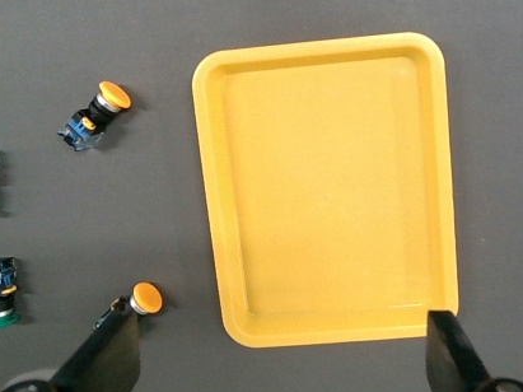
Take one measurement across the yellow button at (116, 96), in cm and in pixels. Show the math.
True span ≈ 3.9 cm
Opposite edges: (102, 82), (128, 108)
Span in pixels = √((128 - 102)² + (108 - 82)²) = 37 px
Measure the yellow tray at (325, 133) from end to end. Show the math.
True span ≈ 33.0 cm
Opposite edges: (316, 42), (339, 342)
Span in pixels = √((339 - 316)² + (342 - 42)²) = 301 px
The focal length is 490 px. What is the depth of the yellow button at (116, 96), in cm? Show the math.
Depth = focal length · true span / span in pixels = 490 · 3.9 / 37 = 51.6 cm
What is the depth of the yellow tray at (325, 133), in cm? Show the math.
Depth = focal length · true span / span in pixels = 490 · 33.0 / 301 = 53.7 cm
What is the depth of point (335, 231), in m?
0.56
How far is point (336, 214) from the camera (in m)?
0.56
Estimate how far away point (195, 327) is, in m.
0.59
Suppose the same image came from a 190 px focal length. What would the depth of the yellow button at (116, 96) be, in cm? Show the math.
Depth = focal length · true span / span in pixels = 190 · 3.9 / 37 = 20.0 cm
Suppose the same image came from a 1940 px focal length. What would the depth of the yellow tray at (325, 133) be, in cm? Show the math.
Depth = focal length · true span / span in pixels = 1940 · 33.0 / 301 = 212.7 cm
